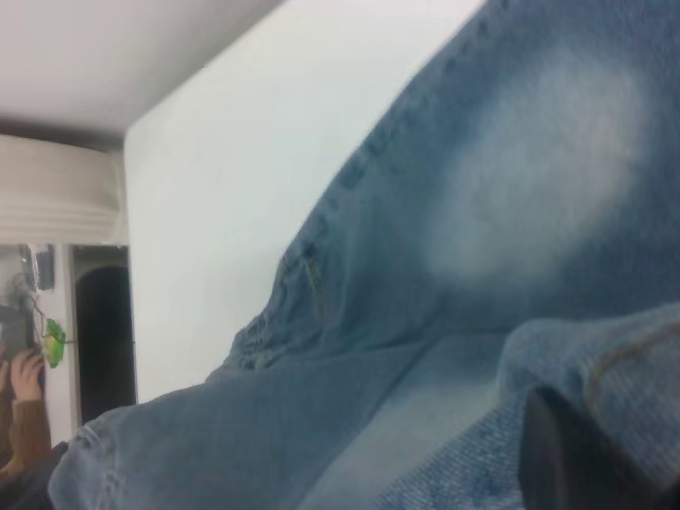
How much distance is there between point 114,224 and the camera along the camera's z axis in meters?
1.054

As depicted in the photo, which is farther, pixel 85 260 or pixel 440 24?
pixel 85 260

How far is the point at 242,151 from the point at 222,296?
158 mm

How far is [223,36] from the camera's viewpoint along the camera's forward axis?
772 millimetres

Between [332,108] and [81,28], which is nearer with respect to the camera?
[332,108]

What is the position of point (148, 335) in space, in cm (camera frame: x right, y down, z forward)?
(-24.9, 9.9, 86.8)

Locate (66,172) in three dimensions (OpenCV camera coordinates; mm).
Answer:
(-402, -133, 977)

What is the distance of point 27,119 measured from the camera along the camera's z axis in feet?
3.044

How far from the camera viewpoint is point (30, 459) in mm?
1761

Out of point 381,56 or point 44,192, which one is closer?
point 381,56

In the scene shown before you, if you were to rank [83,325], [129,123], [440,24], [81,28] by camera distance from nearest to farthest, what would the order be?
1. [440,24]
2. [81,28]
3. [129,123]
4. [83,325]

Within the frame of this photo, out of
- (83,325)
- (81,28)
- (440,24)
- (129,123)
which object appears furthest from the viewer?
(83,325)

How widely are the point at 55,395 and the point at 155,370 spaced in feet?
3.515

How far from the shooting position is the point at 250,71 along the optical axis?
64.7cm

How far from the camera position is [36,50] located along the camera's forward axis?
0.760 meters

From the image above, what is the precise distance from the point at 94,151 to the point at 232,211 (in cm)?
44.9

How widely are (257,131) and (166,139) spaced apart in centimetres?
22.6

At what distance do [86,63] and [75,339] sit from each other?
1084mm

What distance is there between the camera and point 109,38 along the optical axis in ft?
2.489

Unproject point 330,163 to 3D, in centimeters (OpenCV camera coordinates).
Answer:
(-0.3, -8.2, 54.1)

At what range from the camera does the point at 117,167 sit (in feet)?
3.388

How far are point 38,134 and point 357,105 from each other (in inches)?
25.96

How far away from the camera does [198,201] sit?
2.442 feet
